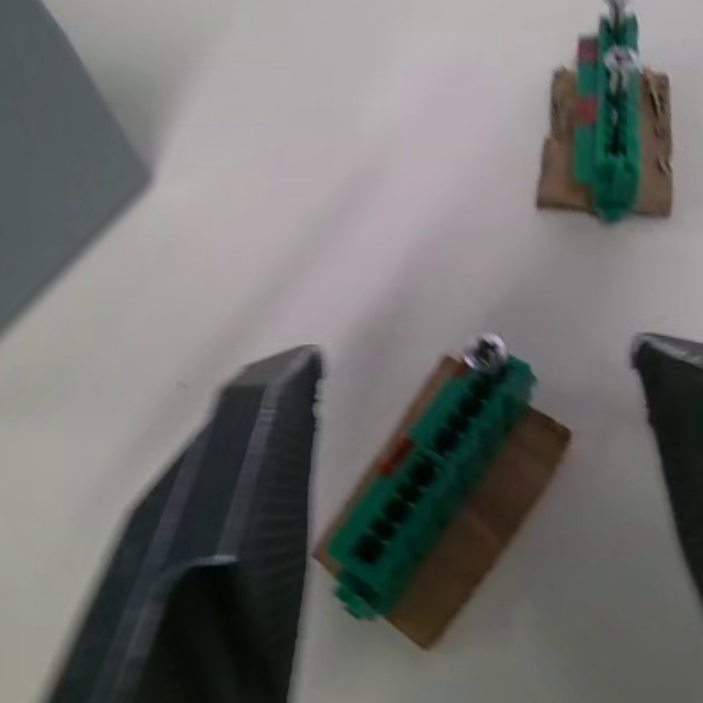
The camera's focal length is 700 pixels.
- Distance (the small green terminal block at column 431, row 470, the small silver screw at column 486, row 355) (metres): 0.020
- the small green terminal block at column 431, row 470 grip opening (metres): 0.014
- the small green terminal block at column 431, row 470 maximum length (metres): 0.046
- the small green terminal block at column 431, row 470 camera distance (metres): 0.111
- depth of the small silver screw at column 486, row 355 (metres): 0.113
